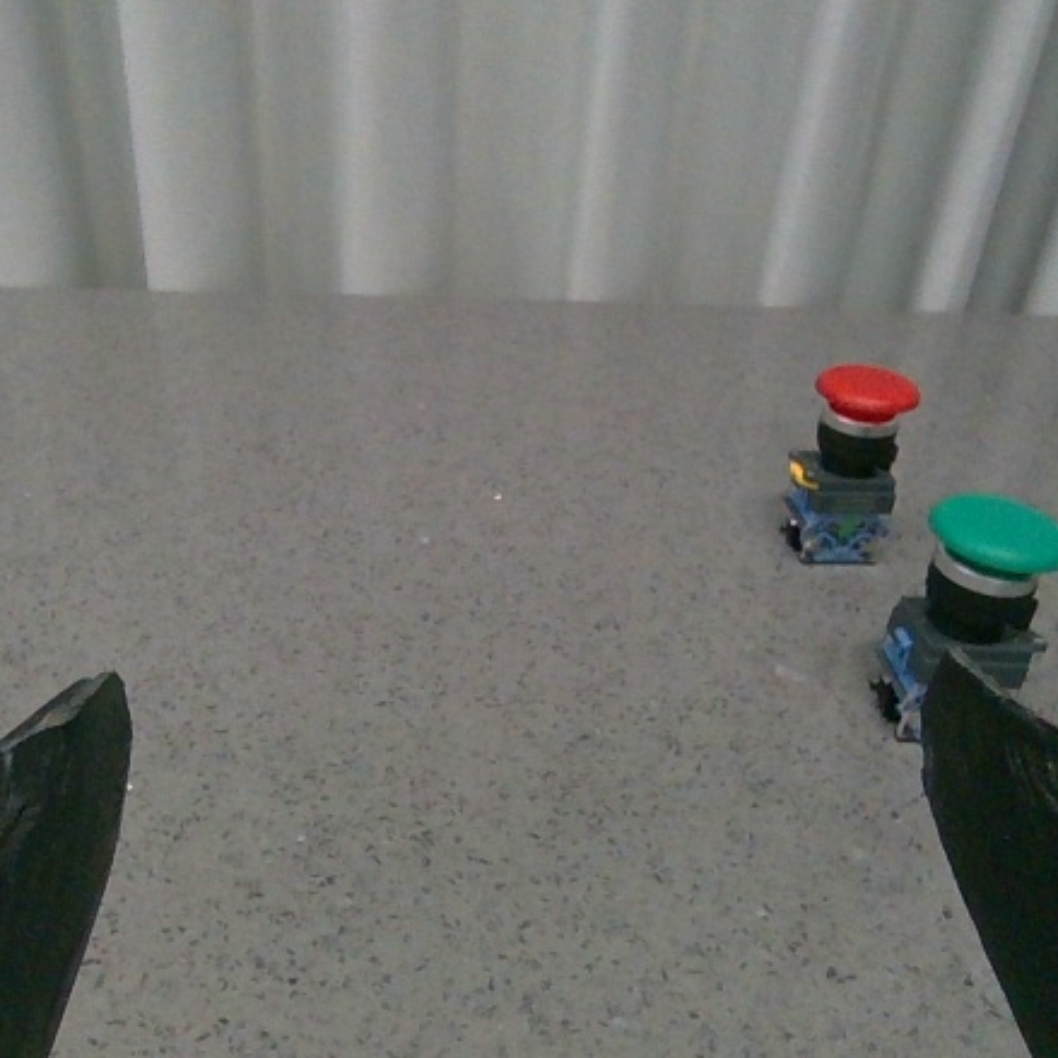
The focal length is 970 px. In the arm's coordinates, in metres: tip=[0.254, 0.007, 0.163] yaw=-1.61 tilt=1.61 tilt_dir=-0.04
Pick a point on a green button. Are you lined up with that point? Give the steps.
Green button: at (1003, 538)
Going straight down, the gripper lands: below the image
Gap right in the image ≈ 0.161 m
Gap up in the image ≈ 0.156 m
Image right, in the arm's axes = (cos(yaw), sin(yaw)) = (cos(-1.61), sin(-1.61)) = (-0.039, -0.999)
Image up, in the arm's axes = (-sin(yaw), cos(yaw)) = (0.999, -0.039)
Move = gap right * image right + gap up * image up = 0.161 * (-0.039, -0.999) + 0.156 * (0.999, -0.039) = (0.150, -0.167) m
New position = tip + move = (0.254, 0.007) + (0.150, -0.167) = (0.404, -0.160) m
Distance to move = sqrt(0.150^2 + (-0.167)^2) = 0.224 m
Lined up (within 0.02 m)? 0.224 >= 0.02, so no
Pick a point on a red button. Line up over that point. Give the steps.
Red button: at (863, 394)
Going straight down, the gripper lands: below the image
Gap right in the image ≈ 0.160 m
Gap up in the image ≈ 0.256 m
Image right, in the arm's axes = (cos(yaw), sin(yaw)) = (cos(-1.61), sin(-1.61)) = (-0.039, -0.999)
Image up, in the arm's axes = (-sin(yaw), cos(yaw)) = (0.999, -0.039)
Move = gap right * image right + gap up * image up = 0.160 * (-0.039, -0.999) + 0.256 * (0.999, -0.039) = (0.250, -0.170) m
New position = tip + move = (0.254, 0.007) + (0.250, -0.170) = (0.504, -0.163) m
Distance to move = sqrt(0.250^2 + (-0.170)^2) = 0.302 m
Already lined up (within 0.02 m)? 0.302 >= 0.02, so no
